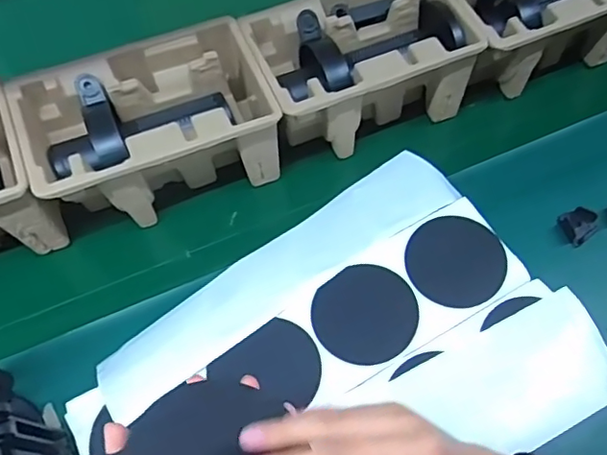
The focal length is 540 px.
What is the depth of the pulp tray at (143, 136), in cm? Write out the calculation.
Edge pixels: (27, 176), (277, 102)
Real size ≈ 26.4 cm
Apparent size = √((277 - 27)² + (176 - 102)²) = 261 px
Depth = focal length · real size / apparent size = 540 · 26.4 / 261 = 54.6 cm
